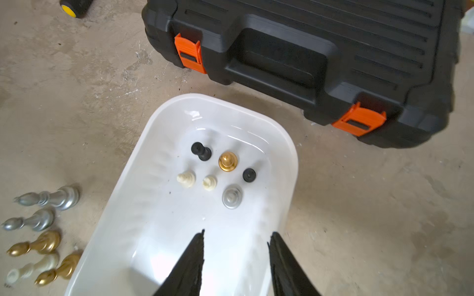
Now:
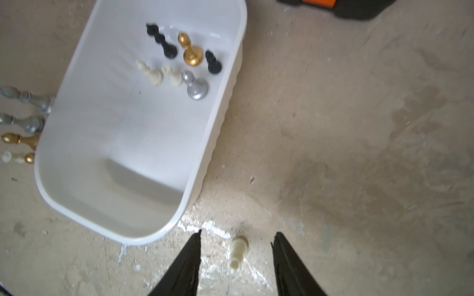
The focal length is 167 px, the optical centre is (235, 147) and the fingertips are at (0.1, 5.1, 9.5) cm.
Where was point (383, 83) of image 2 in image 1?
[401, 205]
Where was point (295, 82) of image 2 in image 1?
[324, 196]
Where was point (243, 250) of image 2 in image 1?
out of view
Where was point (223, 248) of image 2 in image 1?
out of view
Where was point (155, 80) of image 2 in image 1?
[189, 184]
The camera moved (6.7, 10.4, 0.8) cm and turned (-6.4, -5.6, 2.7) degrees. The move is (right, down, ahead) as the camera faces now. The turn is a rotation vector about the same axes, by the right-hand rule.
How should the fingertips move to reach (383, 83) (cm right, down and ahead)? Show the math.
In image 1: (401, 205)
Lens distortion: small, but non-square pixels can throw off triangulation
Depth ~ 19.0 cm
Right of the camera ~ 16.9 cm
Down from the camera ~ -6.8 cm
Offset = (right, down, depth) - fingertips = (16.9, -6.8, 19.0) - (0.1, 5.1, 9.5) = (16.8, -11.9, 9.5) cm
Between the fingers? no
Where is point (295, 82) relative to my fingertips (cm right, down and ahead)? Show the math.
In image 1: (324, 196)
Lens distortion: small, but non-square pixels can throw off triangulation
Depth ~ 20.4 cm
Right of the camera ~ 7.3 cm
Down from the camera ~ -7.4 cm
Offset = (right, down, depth) - fingertips = (7.3, -7.4, 20.4) - (0.1, 5.1, 9.5) = (7.2, -12.5, 10.9) cm
Between the fingers? no
